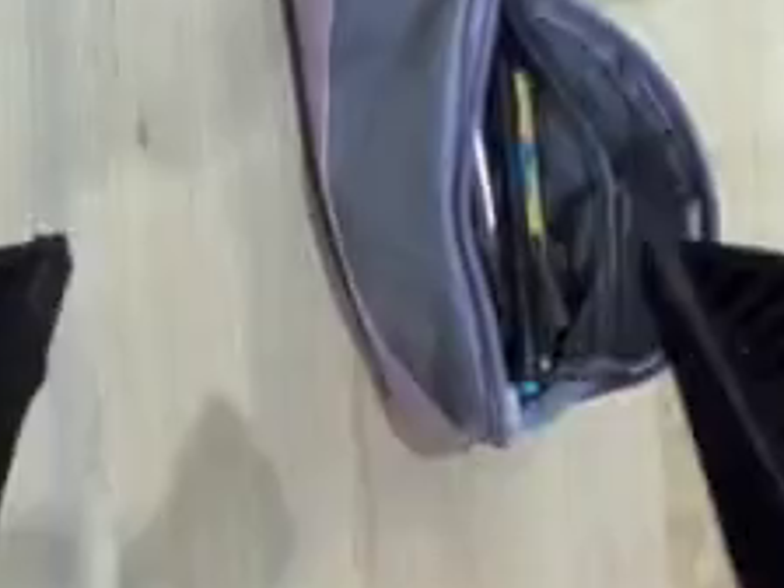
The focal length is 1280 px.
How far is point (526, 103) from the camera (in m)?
0.466
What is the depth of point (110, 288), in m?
0.453
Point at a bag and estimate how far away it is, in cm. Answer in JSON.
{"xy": [425, 15], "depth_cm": 42.8}
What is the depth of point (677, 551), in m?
0.526
